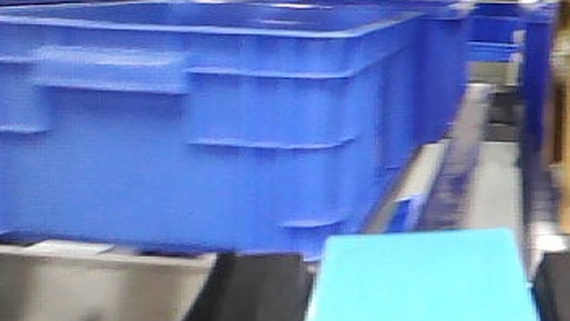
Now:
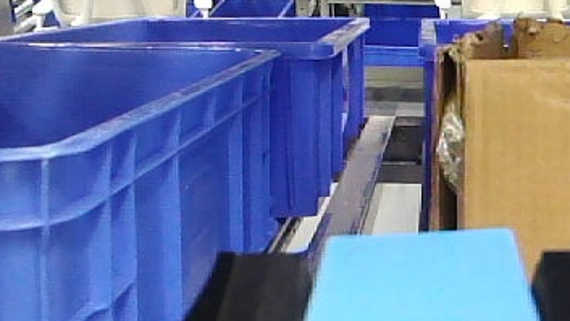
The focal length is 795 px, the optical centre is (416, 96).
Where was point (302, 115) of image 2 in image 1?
[433, 67]
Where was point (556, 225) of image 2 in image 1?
out of view
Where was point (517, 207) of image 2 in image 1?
out of view
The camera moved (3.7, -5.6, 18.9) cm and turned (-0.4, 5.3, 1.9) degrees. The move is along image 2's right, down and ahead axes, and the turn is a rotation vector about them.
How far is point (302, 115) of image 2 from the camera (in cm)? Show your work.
Same point in image 1: (433, 67)
Lens distortion: small
With the camera's turn undone = (433, 67) rotated by (0.4, -5.3, -1.9) degrees = (358, 62)
Shift in x = 358 - 302 = 56 px
Pixels from centre = 358 - 416 = -58 px
Depth = (focal length * move right - pixels from centre * move ahead) / shift = (795 * 3.7 - (-58) * 18.9) / 56 = (2941.5 - (-1096.2)) / 56 = 4037.7 / 56 = 72.1 cm
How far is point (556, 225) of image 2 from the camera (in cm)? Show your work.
Same point in image 1: out of view, so can't triangulate
Estimated depth ~ 40.3 cm
